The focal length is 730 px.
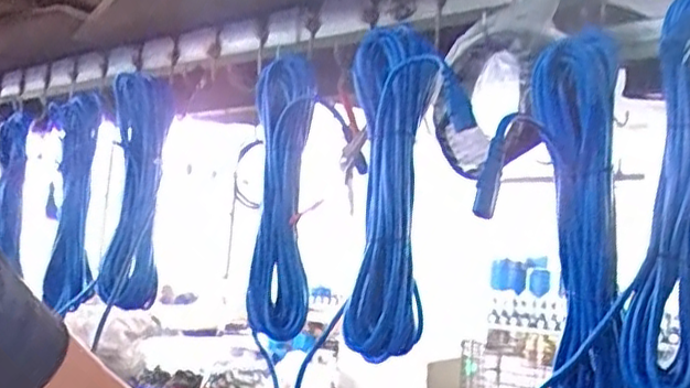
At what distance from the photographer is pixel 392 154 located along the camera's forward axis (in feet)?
2.637

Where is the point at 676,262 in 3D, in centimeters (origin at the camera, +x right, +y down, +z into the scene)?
(29.3, 6.1, 64.3)

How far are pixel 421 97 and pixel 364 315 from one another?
245 mm

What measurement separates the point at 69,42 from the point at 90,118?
0.447ft

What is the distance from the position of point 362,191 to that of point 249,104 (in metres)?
0.293

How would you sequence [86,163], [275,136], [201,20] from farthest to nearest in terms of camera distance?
[86,163] → [201,20] → [275,136]

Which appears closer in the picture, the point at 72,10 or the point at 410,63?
the point at 410,63

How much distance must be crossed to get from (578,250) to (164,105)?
0.710m

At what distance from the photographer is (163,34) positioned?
3.914 ft

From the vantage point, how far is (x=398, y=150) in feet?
2.619

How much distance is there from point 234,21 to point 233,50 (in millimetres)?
43

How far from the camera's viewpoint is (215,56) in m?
1.133

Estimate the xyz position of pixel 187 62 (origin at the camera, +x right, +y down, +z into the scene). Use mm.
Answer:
(-251, -211, 1161)

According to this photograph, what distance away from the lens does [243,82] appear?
1105 mm

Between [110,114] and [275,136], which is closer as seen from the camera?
[275,136]

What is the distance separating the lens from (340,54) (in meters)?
0.897

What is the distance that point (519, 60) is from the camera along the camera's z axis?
758 mm

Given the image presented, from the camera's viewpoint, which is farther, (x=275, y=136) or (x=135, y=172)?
(x=135, y=172)

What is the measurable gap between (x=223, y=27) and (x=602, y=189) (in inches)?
26.04

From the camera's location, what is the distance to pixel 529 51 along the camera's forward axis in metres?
0.721

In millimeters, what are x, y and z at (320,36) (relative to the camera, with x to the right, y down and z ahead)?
(-33, -211, 974)

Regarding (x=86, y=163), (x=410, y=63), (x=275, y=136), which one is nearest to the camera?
(x=410, y=63)

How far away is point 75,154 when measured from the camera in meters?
1.278
